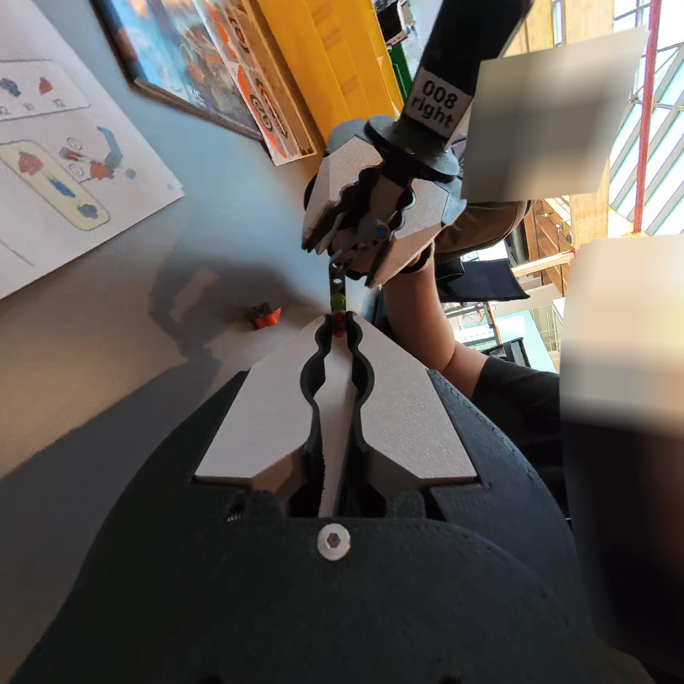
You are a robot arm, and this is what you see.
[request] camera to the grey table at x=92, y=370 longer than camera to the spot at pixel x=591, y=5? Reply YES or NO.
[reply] NO
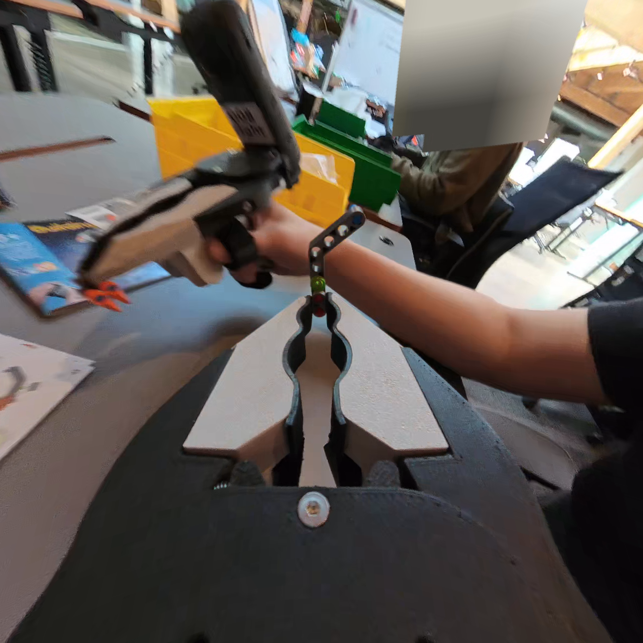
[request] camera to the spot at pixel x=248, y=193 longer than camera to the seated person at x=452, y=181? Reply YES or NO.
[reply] NO
